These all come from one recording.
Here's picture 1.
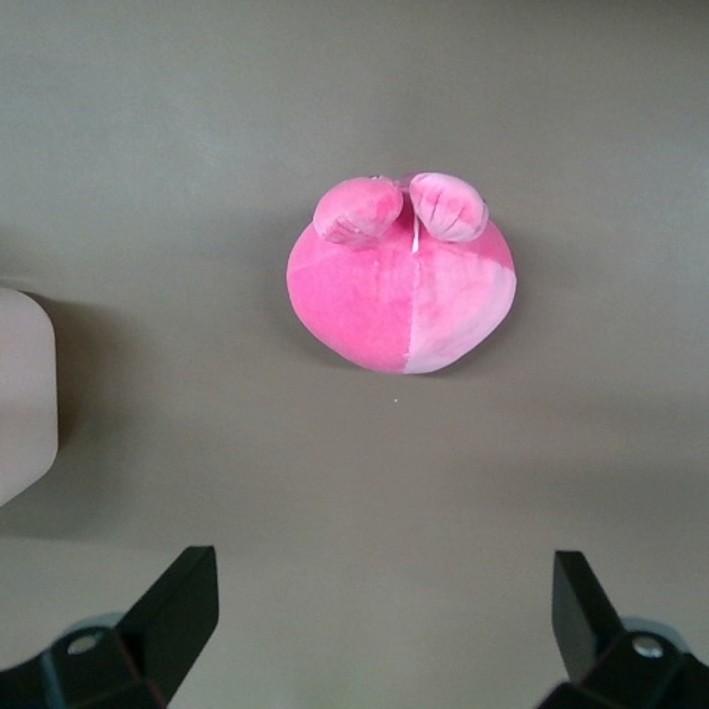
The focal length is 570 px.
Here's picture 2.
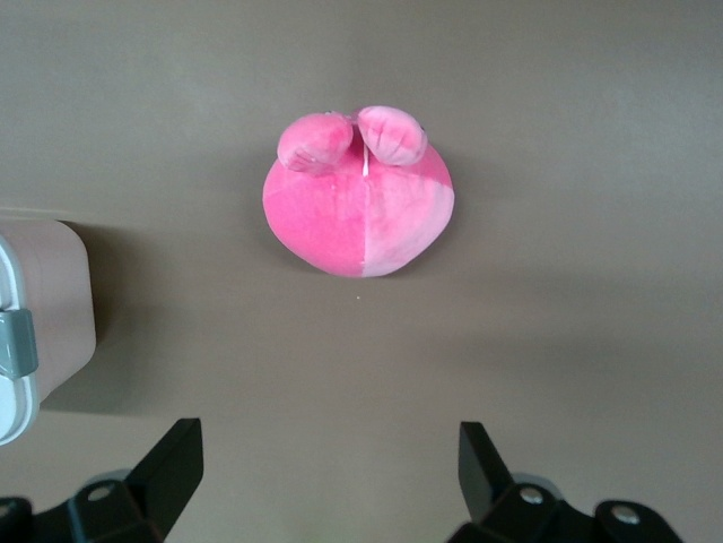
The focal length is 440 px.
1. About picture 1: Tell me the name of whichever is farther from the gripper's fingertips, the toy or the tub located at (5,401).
The tub.
